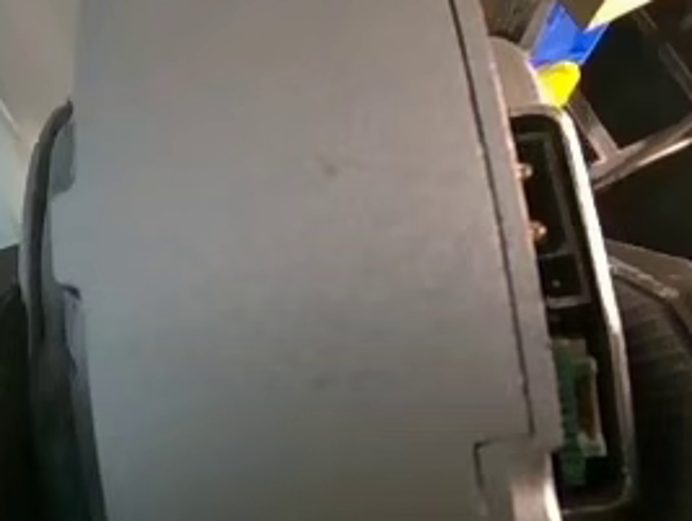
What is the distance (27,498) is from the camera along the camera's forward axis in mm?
79

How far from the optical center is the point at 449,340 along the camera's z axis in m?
0.069

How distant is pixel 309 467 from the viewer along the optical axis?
0.224 feet

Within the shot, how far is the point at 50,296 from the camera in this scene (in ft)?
0.255

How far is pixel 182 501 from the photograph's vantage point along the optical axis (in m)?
0.068

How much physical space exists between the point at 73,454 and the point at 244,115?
0.029m

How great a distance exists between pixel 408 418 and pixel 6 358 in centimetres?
3.1

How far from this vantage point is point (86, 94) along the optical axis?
7.5cm

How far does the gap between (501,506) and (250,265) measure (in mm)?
23

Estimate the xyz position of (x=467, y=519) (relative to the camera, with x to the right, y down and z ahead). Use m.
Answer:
(0.008, 0.017, 0.068)

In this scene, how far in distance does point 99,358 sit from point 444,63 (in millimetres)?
33

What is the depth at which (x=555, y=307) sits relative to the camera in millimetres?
81

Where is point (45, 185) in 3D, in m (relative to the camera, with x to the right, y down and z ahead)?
(-0.026, -0.006, 0.085)

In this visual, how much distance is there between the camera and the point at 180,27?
78 millimetres

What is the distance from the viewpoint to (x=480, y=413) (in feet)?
0.225

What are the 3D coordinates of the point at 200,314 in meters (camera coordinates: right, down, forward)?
(-0.010, 0.004, 0.069)
